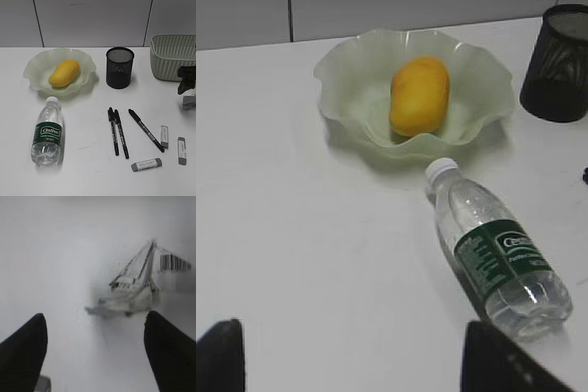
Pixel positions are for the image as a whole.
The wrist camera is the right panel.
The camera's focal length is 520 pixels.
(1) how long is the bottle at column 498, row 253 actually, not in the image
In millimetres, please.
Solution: From one end to the other, the bottle at column 498, row 253 is roughly 176 millimetres.
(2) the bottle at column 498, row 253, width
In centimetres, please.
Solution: The bottle at column 498, row 253 has a width of 6.8 centimetres.
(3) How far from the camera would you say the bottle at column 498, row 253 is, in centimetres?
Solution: The bottle at column 498, row 253 lies at roughly 38.8 centimetres from the camera.
